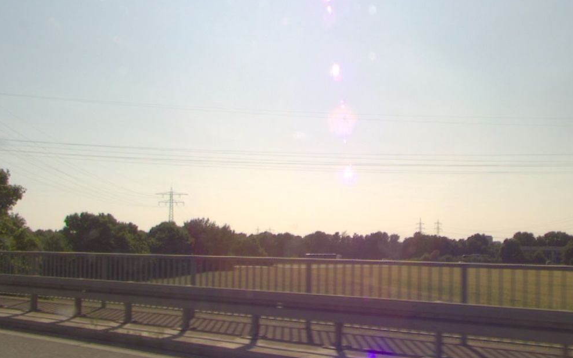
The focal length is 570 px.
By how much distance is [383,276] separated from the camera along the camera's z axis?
24.6 feet

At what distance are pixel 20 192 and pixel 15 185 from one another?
1.36 ft

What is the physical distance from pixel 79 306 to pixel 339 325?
208 inches

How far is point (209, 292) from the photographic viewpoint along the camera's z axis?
7.71 m

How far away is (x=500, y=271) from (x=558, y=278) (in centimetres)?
68

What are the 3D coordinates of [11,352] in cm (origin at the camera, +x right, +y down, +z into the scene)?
(-343, 212, 751)

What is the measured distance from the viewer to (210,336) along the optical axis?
7.86 meters

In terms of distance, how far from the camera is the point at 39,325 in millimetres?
9211

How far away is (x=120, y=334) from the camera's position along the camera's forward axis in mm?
8074

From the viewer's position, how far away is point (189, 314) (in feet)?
27.7

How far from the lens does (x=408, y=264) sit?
7304 millimetres

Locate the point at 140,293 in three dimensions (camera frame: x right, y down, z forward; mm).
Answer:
(-2130, 1652, 8701)

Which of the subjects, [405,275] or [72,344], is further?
[72,344]

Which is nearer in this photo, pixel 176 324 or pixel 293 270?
pixel 293 270

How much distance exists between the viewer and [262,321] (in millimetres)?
7663

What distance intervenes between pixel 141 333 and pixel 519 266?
195 inches

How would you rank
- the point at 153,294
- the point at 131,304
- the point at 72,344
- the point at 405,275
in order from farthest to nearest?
the point at 131,304
the point at 153,294
the point at 72,344
the point at 405,275

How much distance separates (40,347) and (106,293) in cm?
148

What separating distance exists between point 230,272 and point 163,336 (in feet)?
6.44

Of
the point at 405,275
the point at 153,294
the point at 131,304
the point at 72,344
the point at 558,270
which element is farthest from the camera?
the point at 131,304

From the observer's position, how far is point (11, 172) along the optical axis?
28.8 meters

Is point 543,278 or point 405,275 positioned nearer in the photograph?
point 543,278

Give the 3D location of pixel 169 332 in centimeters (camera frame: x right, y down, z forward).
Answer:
(-161, 209, 812)
